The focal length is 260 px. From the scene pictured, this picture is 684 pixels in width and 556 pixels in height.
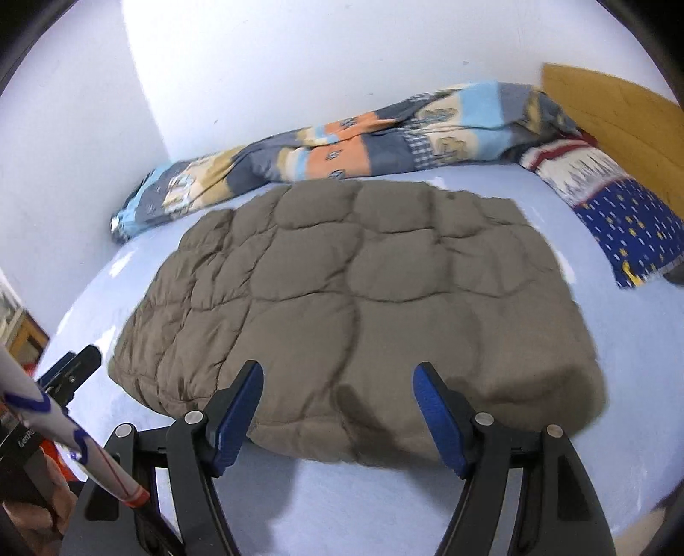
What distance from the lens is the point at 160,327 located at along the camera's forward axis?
25.3 cm

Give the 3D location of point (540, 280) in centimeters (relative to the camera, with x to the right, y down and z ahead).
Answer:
(19.1, -1.2, 19.3)

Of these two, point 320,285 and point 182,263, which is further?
point 182,263

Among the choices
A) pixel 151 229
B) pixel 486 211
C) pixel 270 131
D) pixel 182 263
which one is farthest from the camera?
pixel 270 131

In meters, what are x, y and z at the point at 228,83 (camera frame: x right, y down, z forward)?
(-0.492, -0.956, 0.830)

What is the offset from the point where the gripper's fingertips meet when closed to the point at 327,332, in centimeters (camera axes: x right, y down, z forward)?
(-0.8, -0.8, 6.9)

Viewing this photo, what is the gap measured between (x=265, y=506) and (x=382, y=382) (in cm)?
17.1

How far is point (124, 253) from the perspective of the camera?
0.72m

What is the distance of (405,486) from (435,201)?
0.31 metres

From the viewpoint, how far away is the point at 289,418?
0.17 metres

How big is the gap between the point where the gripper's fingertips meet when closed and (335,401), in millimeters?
57

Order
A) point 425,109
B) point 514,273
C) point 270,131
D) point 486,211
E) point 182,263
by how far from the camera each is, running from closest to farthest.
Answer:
point 514,273
point 486,211
point 182,263
point 425,109
point 270,131

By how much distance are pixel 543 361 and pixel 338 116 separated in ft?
3.79

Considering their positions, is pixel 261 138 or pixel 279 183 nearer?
pixel 279 183

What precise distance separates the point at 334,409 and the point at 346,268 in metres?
0.12

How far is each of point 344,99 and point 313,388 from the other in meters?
1.14

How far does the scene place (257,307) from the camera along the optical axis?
0.22 meters

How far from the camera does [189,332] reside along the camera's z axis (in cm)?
23.5

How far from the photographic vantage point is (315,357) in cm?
18.9

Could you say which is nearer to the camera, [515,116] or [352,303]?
[352,303]

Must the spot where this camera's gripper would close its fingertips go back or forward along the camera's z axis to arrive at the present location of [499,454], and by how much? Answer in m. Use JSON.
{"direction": "back", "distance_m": 0.079}

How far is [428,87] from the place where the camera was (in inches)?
31.38

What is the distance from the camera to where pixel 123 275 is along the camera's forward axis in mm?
583

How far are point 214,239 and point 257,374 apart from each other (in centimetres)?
29.8

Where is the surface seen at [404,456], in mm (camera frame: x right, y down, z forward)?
(47, 115, 156)

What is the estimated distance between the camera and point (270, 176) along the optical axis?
2.349 ft

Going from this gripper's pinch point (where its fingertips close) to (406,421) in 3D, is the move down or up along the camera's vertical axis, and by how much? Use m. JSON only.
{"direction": "down", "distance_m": 0.049}
